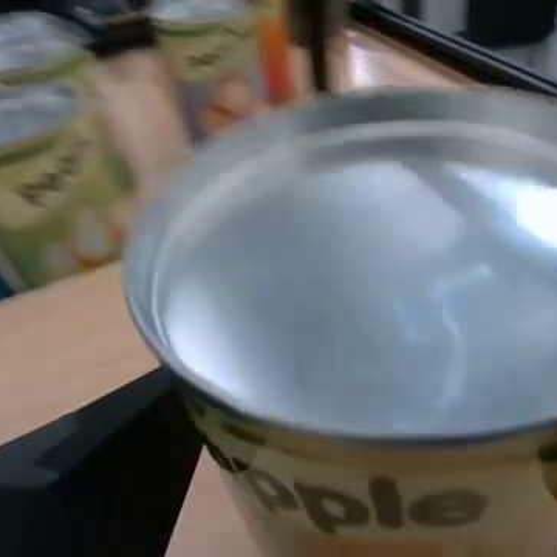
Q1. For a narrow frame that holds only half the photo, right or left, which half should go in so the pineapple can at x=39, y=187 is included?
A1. Left

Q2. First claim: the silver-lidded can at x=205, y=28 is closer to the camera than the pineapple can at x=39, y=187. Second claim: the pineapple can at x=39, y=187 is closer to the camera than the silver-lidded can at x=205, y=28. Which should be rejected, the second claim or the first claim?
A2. The first claim

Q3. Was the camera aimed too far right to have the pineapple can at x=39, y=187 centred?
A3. Yes

